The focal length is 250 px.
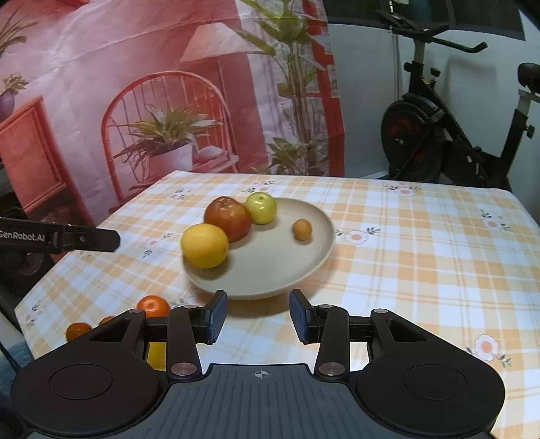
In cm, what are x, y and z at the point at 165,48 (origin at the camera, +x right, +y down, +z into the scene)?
(-27.1, -55.0, 55.0)

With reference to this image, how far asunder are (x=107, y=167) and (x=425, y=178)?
141.9cm

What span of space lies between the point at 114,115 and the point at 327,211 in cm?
63.9

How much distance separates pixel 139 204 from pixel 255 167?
468mm

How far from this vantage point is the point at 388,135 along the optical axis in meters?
1.229

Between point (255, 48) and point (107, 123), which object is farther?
point (255, 48)

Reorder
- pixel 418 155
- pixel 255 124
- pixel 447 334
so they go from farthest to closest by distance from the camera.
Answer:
pixel 418 155
pixel 255 124
pixel 447 334

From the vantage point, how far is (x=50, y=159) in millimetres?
522

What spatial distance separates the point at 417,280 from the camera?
9.21 inches

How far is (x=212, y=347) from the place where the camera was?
0.227m

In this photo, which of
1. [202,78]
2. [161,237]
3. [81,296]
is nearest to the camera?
[81,296]

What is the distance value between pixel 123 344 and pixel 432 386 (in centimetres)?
8.5

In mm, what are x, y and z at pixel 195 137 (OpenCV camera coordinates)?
(-197, -311, 737)

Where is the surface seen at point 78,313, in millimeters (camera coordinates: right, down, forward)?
(-269, 114, 293)

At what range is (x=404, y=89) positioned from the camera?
118.4cm

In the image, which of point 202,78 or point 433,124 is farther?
point 433,124

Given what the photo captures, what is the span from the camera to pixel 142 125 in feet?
2.093

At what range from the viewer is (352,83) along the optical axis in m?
1.162

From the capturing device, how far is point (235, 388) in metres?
0.051

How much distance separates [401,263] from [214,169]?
68.9cm

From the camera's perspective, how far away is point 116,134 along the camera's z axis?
0.610 meters

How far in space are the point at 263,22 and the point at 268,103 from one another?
31.2 cm
